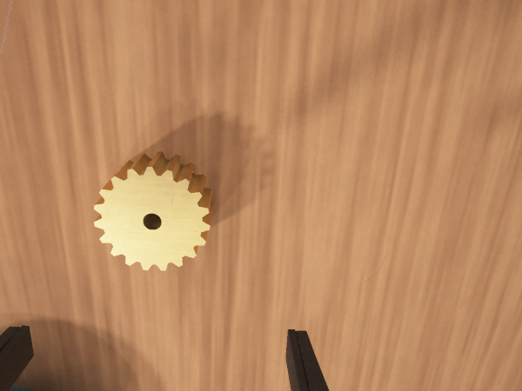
The approach depth from the fingertips to the gear is about 44 mm.
Compared with the jaws, pixel (414,1) is off to the right.
Aiming the tool tip at the gear without moving forward requires 7 mm to the left and 29 mm up.
The planar move that aligns the end effector with pixel (397,154) is 91 mm to the right and 41 mm up.
Measured at the fingertips, my distance to pixel (497,384) is 204 mm.
